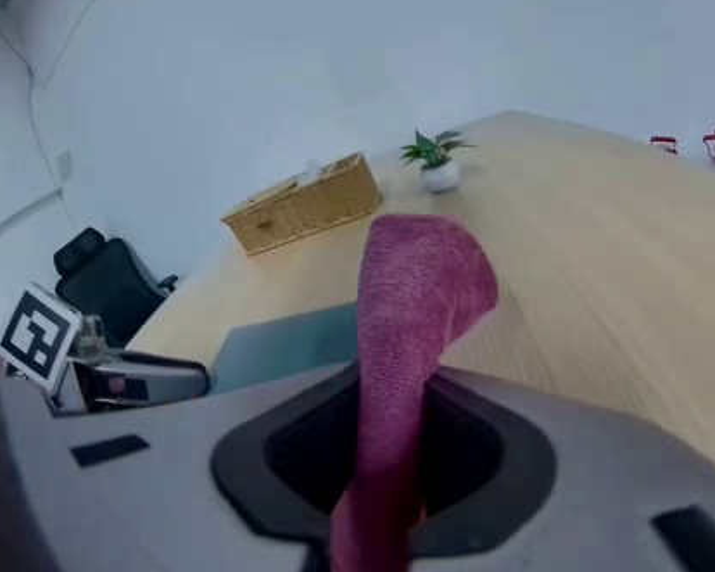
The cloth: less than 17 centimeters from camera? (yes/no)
yes
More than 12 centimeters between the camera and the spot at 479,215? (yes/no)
yes
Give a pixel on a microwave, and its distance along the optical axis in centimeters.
not found
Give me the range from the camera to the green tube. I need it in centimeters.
not found
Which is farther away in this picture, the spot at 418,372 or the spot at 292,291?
the spot at 292,291
